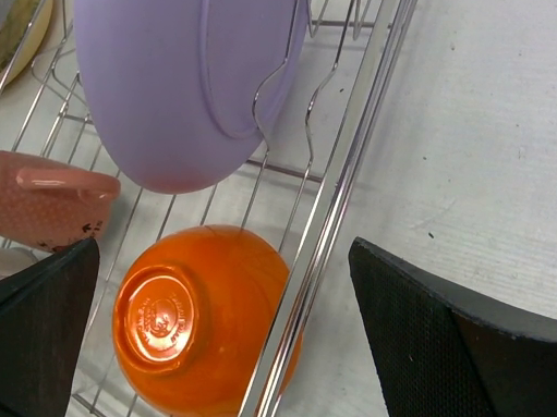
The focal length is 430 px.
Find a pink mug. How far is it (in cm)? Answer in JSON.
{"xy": [43, 204], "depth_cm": 27.7}
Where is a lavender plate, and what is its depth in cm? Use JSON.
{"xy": [185, 0], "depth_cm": 15.0}
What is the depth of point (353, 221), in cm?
26.4
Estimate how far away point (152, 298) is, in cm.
22.1
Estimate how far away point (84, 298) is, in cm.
13.4
